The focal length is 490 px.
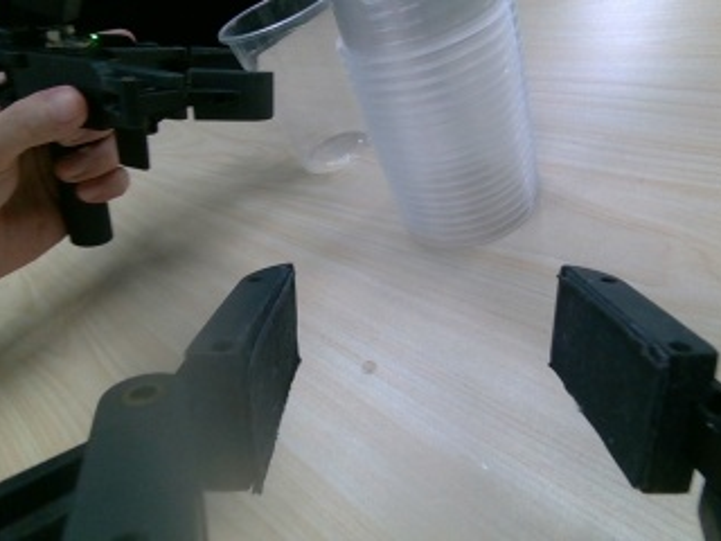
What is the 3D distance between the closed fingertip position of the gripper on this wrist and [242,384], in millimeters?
52

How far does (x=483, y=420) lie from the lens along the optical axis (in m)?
0.16

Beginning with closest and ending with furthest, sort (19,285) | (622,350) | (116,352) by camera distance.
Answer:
(622,350)
(116,352)
(19,285)

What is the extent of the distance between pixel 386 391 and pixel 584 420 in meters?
0.07

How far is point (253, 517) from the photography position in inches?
6.63

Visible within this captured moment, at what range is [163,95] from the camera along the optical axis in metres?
0.22

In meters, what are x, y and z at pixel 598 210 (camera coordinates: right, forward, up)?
(0.105, 0.211, 0.026)

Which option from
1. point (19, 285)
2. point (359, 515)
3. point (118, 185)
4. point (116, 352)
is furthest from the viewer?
point (19, 285)

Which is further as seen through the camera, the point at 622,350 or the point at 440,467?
the point at 440,467

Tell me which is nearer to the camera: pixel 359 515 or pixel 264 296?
pixel 264 296

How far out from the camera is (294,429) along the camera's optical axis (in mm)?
188

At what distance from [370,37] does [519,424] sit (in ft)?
0.47

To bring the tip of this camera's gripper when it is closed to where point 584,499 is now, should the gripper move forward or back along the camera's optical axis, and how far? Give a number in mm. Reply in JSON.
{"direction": "forward", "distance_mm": 24}

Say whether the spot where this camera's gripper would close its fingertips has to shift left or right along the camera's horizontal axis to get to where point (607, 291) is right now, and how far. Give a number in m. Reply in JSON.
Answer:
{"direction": "right", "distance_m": 0.031}

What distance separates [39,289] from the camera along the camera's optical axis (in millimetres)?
341

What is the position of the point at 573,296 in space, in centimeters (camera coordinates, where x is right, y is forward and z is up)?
(4.1, 9.2, -0.5)

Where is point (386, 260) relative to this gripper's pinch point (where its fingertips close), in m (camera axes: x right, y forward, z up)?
(-0.001, 0.126, 0.011)

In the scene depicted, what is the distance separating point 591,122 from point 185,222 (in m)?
0.26

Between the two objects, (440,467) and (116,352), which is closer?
(440,467)

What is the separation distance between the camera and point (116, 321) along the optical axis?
0.921 ft

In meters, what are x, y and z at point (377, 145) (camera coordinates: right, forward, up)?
(0.008, 0.215, 0.055)

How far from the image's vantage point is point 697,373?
6.7 cm

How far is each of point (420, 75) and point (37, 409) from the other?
0.24 meters

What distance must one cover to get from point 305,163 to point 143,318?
13.6cm

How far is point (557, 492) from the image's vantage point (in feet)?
0.46

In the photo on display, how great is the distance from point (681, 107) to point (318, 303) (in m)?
0.21

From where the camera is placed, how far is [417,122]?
0.19 metres
